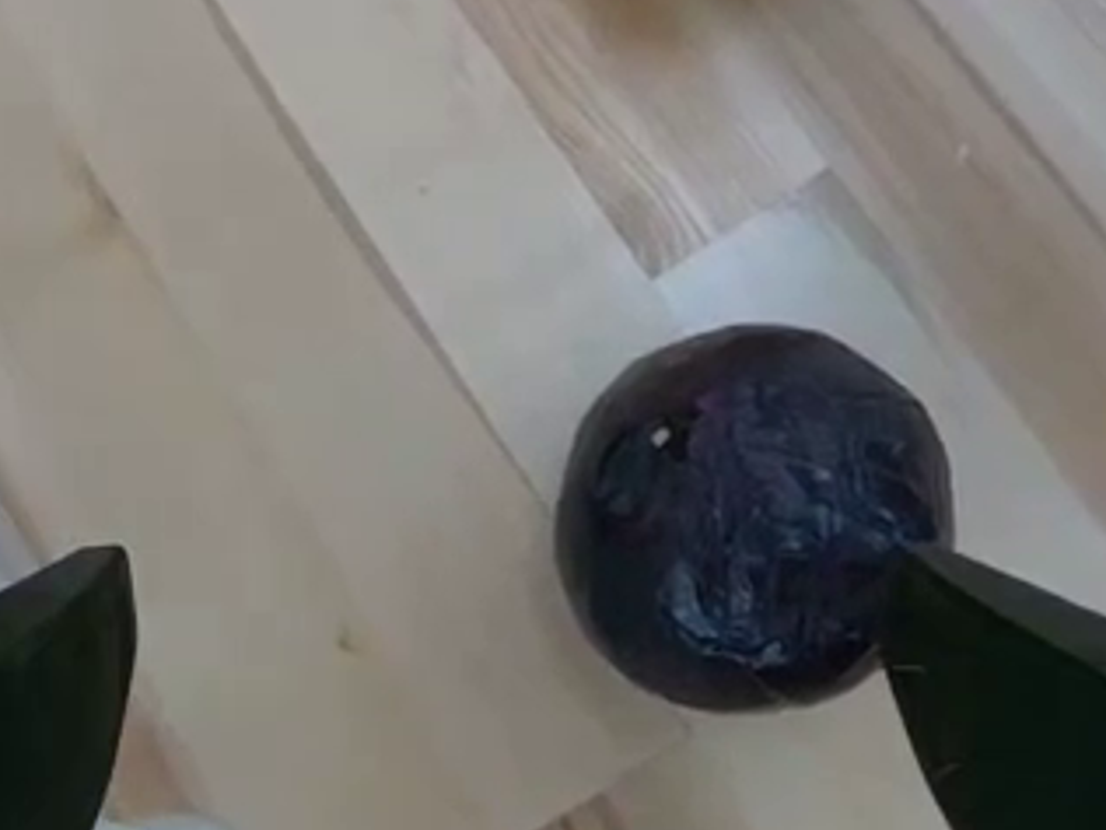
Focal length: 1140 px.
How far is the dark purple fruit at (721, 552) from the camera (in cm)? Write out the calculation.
True span ≈ 6.5 cm
Edge pixels: (639, 685), (849, 349)
Apparent span = √((849 − 639)² + (685 − 349)²) = 396 px
Depth = focal length × true span / apparent span = 1140 × 6.5 / 396 = 18.7 cm
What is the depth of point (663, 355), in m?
0.201
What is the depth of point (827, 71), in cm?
23.6
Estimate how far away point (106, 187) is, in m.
0.255
